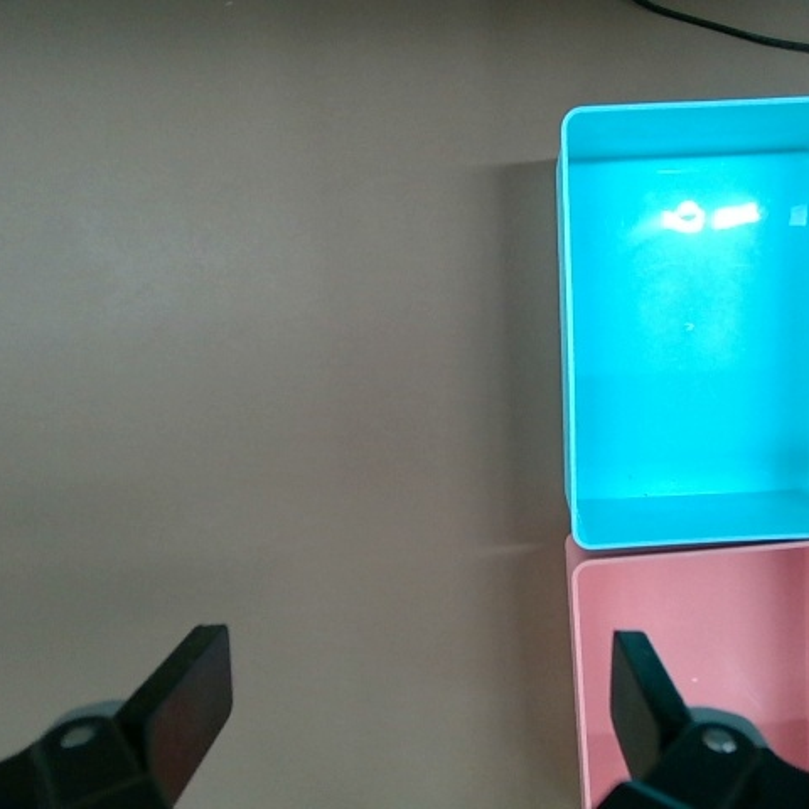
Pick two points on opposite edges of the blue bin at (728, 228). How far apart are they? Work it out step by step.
Physical span ≈ 32.1 cm
Edge pixels: (729, 101), (740, 540)
Span in pixels = √((740 − 729)² + (540 − 101)²) = 439 px
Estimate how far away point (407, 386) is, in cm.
57.3
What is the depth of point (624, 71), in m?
0.544
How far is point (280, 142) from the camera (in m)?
0.549
